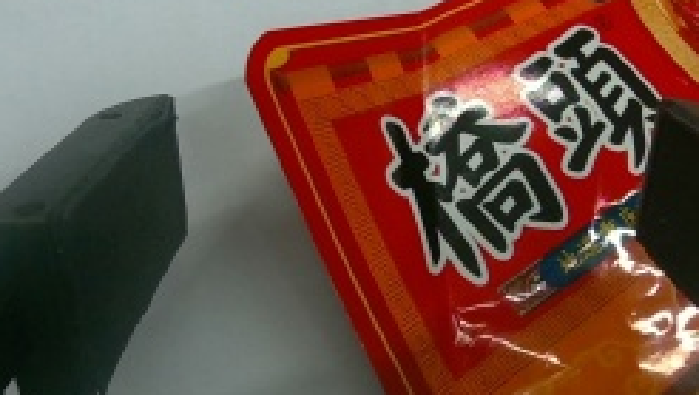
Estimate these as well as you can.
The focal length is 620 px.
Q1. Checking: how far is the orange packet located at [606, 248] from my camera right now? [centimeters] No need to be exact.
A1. 11

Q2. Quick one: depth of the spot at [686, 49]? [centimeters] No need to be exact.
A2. 13

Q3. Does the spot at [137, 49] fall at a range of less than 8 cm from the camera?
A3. No.

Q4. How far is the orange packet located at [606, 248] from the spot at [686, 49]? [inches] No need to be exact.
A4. 2

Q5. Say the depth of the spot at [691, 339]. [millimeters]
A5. 96

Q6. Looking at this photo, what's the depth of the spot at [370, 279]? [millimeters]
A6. 99

